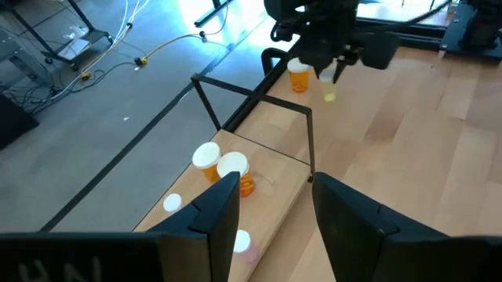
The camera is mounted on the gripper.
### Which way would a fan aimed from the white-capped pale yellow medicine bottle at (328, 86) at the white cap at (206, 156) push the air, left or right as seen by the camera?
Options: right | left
left

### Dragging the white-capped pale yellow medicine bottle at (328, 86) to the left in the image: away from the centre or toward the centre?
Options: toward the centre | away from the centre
toward the centre

